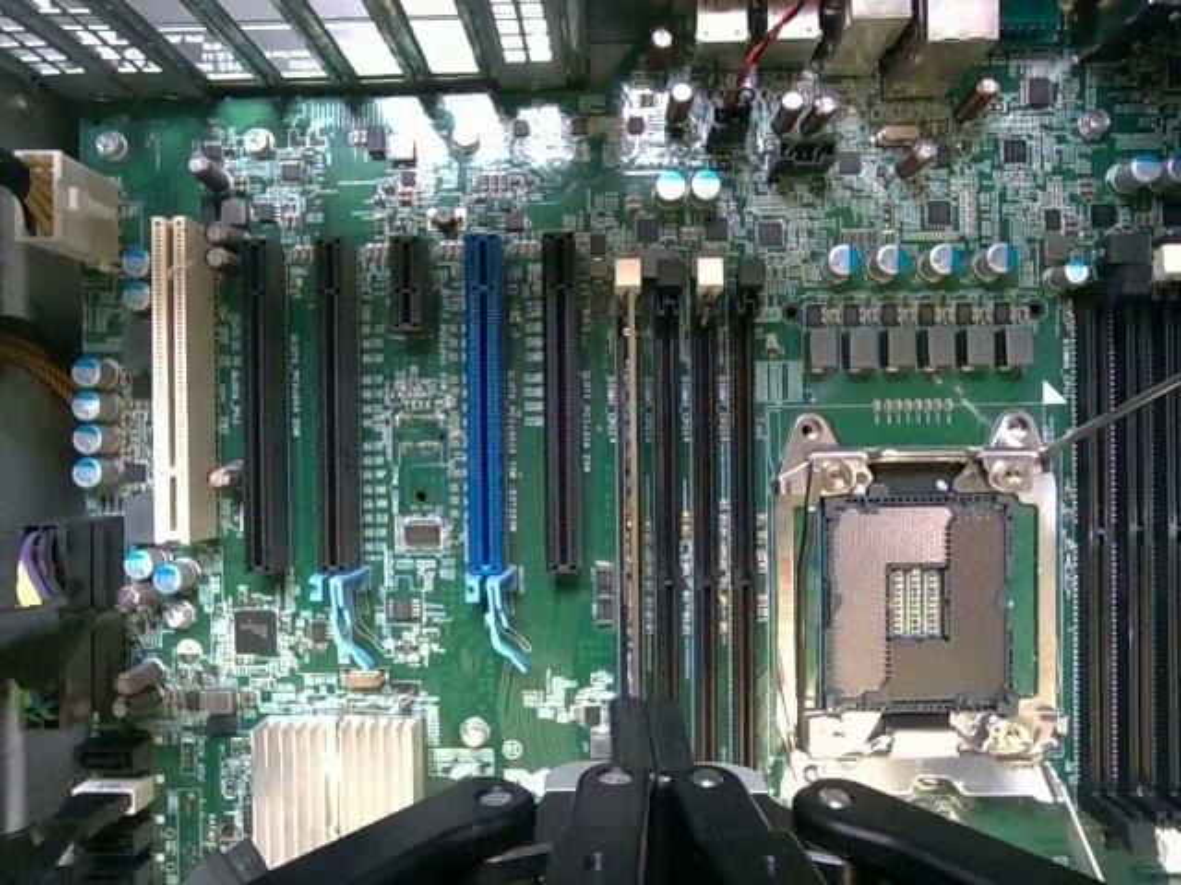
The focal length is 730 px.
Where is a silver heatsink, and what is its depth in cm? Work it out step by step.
Pixel: (329, 773)
Edge pixels: (253, 792), (423, 786)
Size in the image = sqrt((423 - 253)**2 + (792 - 786)**2) = 170 px
Physical size ~ 4.5 cm
Depth = focal length * physical size / size in the image = 730 * 4.5 / 170 = 19.3 cm
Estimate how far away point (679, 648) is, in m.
0.199
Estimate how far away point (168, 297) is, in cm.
18.9
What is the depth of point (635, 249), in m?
0.200
